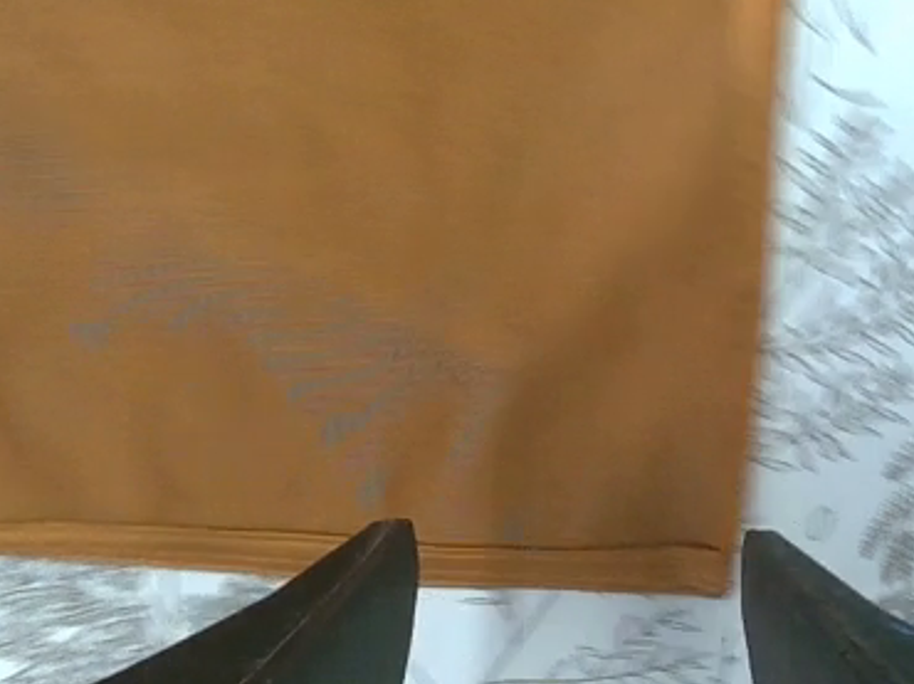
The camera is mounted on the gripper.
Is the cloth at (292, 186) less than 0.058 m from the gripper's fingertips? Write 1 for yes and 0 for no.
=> 0
